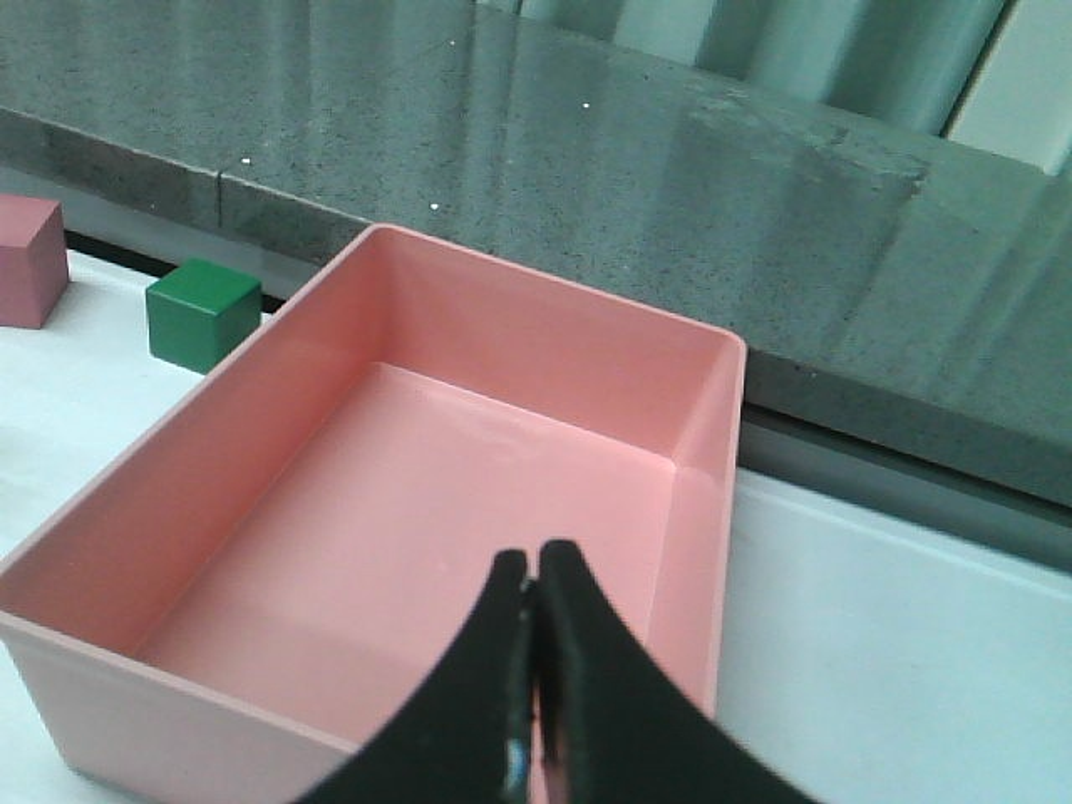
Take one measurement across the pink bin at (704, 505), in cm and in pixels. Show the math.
Actual size: about 26.9 cm
Edges: (57, 514), (729, 514)
Size in pixels = 729 - 57 = 672 px
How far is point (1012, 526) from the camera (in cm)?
53.3
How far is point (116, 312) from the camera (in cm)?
54.6
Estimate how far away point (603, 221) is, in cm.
60.5
